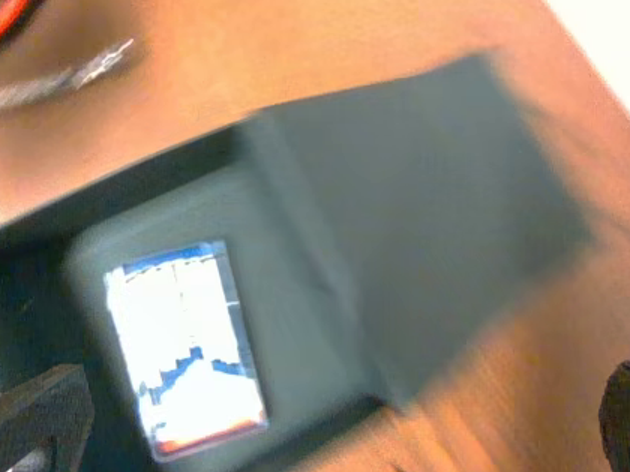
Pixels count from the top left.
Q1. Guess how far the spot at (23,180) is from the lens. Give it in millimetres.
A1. 338

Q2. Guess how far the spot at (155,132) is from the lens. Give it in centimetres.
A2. 36.2

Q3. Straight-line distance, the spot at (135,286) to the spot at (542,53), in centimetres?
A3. 40.2

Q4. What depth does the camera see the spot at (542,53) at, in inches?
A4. 17.3

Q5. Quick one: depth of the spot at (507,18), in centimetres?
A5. 43.7

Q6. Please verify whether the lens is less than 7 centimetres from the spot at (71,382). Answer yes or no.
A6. No

